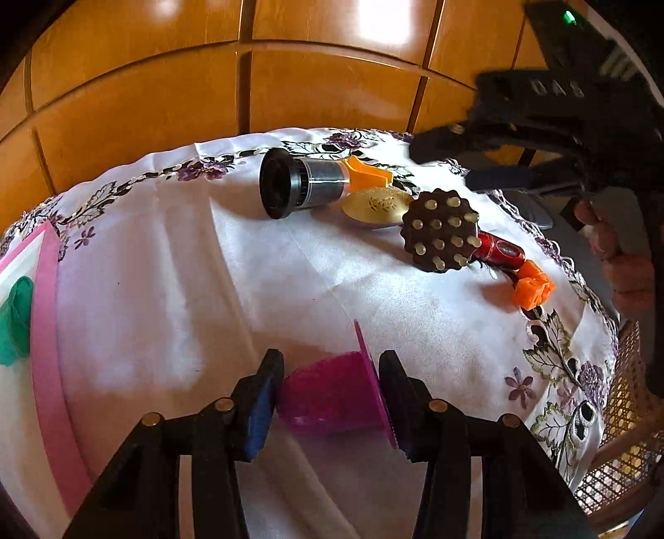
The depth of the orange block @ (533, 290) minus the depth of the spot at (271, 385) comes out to 6.2 cm.
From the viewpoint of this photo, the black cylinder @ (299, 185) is 17.3 cm away.
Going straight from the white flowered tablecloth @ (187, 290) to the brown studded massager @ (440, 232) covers 17.1 cm.
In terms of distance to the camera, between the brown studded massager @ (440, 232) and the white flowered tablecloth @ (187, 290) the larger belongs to the brown studded massager.
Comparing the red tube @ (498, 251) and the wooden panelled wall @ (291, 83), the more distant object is the wooden panelled wall.
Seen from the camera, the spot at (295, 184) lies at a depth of 17.1 cm.
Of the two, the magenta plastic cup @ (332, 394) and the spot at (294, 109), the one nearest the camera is the magenta plastic cup @ (332, 394).
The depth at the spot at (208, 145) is 28.5 cm.
